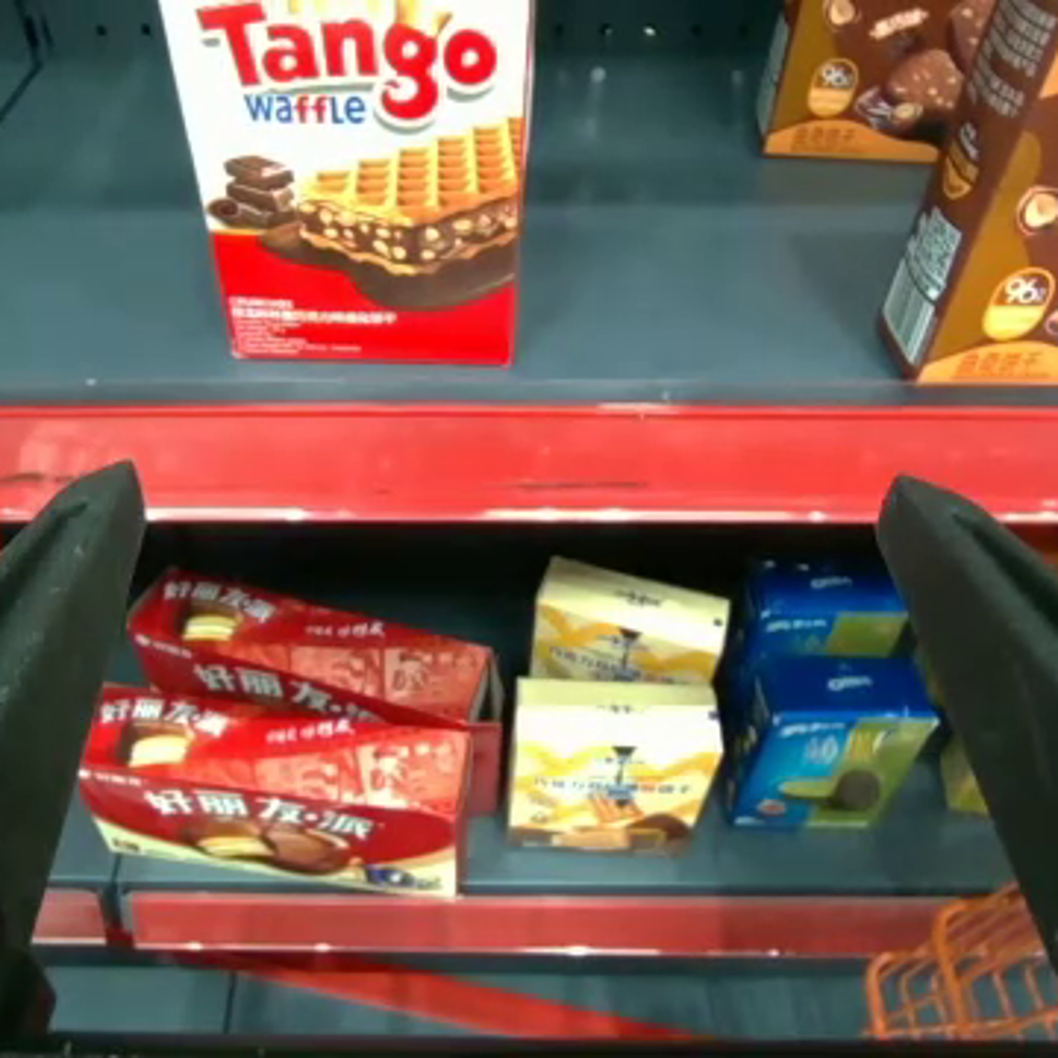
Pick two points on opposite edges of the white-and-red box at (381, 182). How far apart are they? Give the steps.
Physical size: about 10.8 cm
Edges: (198, 182), (521, 182)
Size in the image = 521 - 198 = 323 px
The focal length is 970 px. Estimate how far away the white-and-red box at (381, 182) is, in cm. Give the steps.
Distance from the camera = focal length * physical size / size in the image = 970 * 10.8 / 323 = 32.4 cm
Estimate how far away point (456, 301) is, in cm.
34.6
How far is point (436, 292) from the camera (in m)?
0.344
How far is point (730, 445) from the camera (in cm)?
35.7
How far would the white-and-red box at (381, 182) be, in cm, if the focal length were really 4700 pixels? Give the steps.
Distance from the camera = focal length * physical size / size in the image = 4700 * 10.8 / 323 = 157.2 cm
